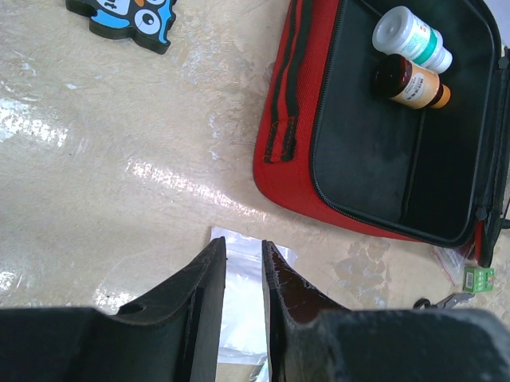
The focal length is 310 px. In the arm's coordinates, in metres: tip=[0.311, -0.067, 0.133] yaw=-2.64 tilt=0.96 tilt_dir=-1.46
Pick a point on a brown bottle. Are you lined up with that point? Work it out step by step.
Brown bottle: pixel (401, 81)
Where the gripper would land if lowered vertically: (177, 225)
Error right in the image ~ 0.212 m
Error up in the image ~ 0.144 m
Image right, in the arm's axes = (cos(yaw), sin(yaw)) = (cos(-2.64), sin(-2.64)) = (-0.877, -0.481)
Image up, in the arm's axes = (-sin(yaw), cos(yaw)) = (0.481, -0.877)
Move = error right * image right + error up * image up = 0.212 * (-0.877, -0.481) + 0.144 * (0.481, -0.877) = (-0.117, -0.228) m
Goal = tip + move = (0.311, -0.067) + (-0.117, -0.228) = (0.194, -0.295) m
Distance to move = sqrt((-0.117)**2 + (-0.228)**2) = 0.256 m
Lined up (within 0.02 m)? 0.256 >= 0.02, so no
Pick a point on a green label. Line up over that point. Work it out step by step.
Green label: pixel (427, 53)
Where the gripper would land if lowered vertically: (177, 225)
Error right in the image ~ 0.253 m
Error up in the image ~ 0.181 m
Image right, in the arm's axes = (cos(yaw), sin(yaw)) = (cos(-2.64), sin(-2.64)) = (-0.877, -0.481)
Image up, in the arm's axes = (-sin(yaw), cos(yaw)) = (0.481, -0.877)
Move = error right * image right + error up * image up = 0.253 * (-0.877, -0.481) + 0.181 * (0.481, -0.877) = (-0.135, -0.280) m
Goal = tip + move = (0.311, -0.067) + (-0.135, -0.280) = (0.176, -0.347) m
Distance to move = sqrt((-0.135)**2 + (-0.280)**2) = 0.311 m
Lined up already (within 0.02 m)? 0.311 >= 0.02, so no
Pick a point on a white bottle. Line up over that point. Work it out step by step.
White bottle: pixel (401, 33)
Where the gripper would land if lowered vertically: (177, 225)
Error right in the image ~ 0.212 m
Error up in the image ~ 0.193 m
Image right, in the arm's axes = (cos(yaw), sin(yaw)) = (cos(-2.64), sin(-2.64)) = (-0.877, -0.481)
Image up, in the arm's axes = (-sin(yaw), cos(yaw)) = (0.481, -0.877)
Move = error right * image right + error up * image up = 0.212 * (-0.877, -0.481) + 0.193 * (0.481, -0.877) = (-0.093, -0.271) m
Goal = tip + move = (0.311, -0.067) + (-0.093, -0.271) = (0.218, -0.338) m
Distance to move = sqrt((-0.093)**2 + (-0.271)**2) = 0.287 m
Lined up already (within 0.02 m)? 0.287 >= 0.02, so no
